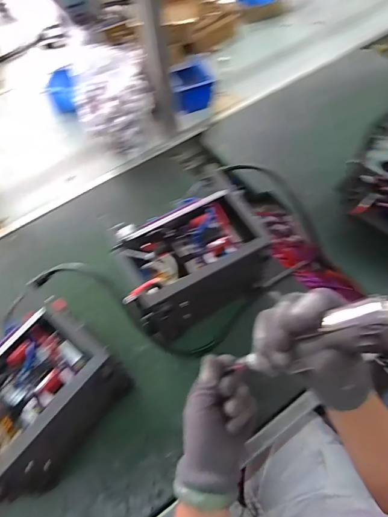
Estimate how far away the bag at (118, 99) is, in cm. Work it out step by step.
Edge pixels: (117, 46), (117, 153)
Actual size ≈ 24.4 cm
Size in the image = 153 − 46 = 107 px
Focal length ≈ 340 px
Distance from the camera = focal length × actual size ÷ size in the image = 340 × 24.4 ÷ 107 = 77.5 cm
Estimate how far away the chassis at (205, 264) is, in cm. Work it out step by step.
Edge pixels: (123, 302), (254, 213)
Actual size ≈ 26.4 cm
Size in the image = √((254 − 123)² + (302 − 213)²) = 158 px
Distance from the camera = focal length × actual size ÷ size in the image = 340 × 26.4 ÷ 158 = 56.8 cm
